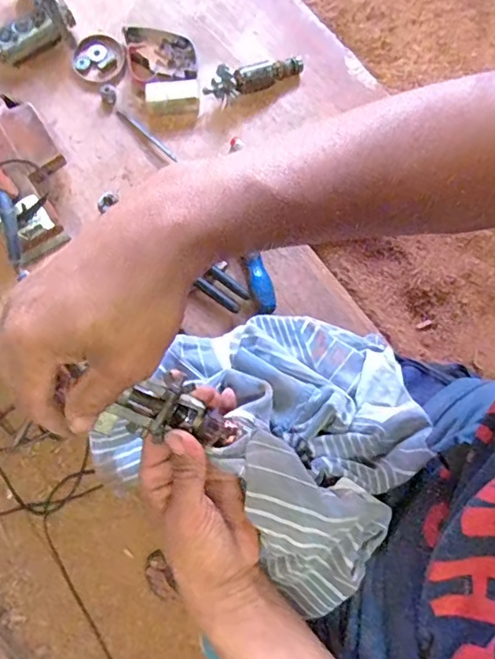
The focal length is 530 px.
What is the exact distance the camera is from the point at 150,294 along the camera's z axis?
258 millimetres

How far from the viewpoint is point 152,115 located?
70.3 centimetres

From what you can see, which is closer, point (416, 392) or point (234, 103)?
point (416, 392)

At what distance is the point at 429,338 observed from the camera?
2.502 ft

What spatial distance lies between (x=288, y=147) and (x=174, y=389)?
1.517ft

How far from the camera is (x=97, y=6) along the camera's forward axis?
0.74m

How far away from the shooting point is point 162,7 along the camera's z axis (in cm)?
74.2

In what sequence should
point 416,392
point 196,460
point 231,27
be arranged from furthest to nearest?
point 231,27 > point 416,392 > point 196,460

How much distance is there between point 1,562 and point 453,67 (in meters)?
1.34

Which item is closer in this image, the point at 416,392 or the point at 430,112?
the point at 430,112

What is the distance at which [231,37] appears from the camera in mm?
739

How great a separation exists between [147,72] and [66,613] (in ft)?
3.69

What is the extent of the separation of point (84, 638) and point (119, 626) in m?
0.08

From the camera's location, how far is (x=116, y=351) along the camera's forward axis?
26.8 cm

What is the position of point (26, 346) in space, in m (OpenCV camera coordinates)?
(-0.109, 0.008, 0.261)

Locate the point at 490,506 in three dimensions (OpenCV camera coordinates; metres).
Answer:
(0.140, 0.102, 0.304)

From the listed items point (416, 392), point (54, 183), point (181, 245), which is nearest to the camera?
point (181, 245)

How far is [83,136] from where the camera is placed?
2.277 ft

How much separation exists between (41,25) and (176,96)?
20.0 centimetres

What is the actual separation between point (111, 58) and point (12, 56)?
0.13 m

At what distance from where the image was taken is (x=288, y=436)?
0.45 meters

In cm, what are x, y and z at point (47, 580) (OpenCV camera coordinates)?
(-45.7, 57.5, 120.6)

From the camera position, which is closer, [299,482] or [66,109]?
[299,482]
